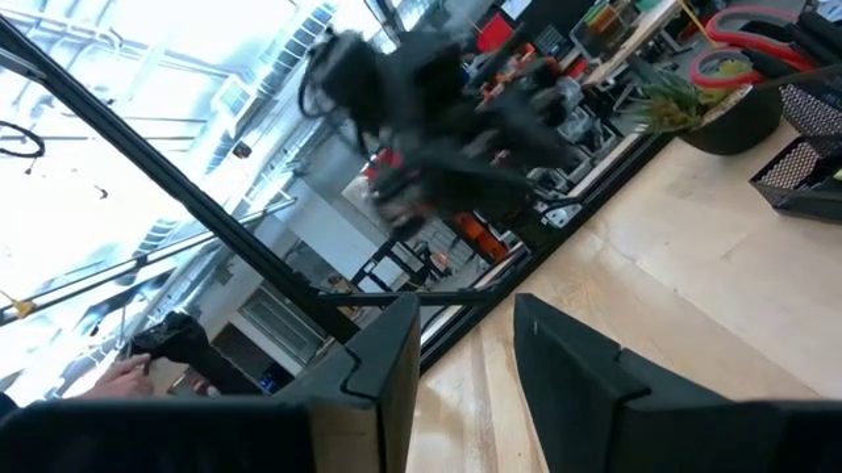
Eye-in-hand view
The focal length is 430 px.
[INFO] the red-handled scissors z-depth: 33.7 centimeters
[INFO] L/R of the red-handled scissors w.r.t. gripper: right
